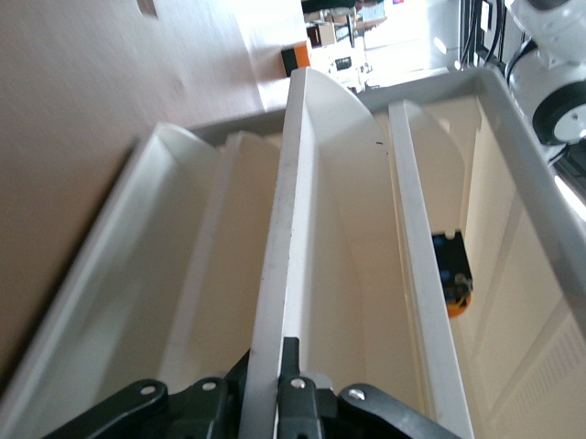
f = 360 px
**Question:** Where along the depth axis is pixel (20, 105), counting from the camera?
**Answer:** 8.1 inches.

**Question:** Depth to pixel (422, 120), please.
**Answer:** 10.9 inches.

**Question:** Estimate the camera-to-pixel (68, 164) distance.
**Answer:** 9.1 inches.

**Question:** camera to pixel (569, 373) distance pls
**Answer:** 6.8 inches.

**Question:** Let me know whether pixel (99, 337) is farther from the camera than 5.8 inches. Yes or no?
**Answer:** Yes.

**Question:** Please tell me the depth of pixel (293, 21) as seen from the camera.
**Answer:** 41.1 inches.

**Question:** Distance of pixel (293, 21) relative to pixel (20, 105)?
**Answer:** 39.5 inches.

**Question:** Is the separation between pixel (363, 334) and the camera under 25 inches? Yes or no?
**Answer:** Yes.

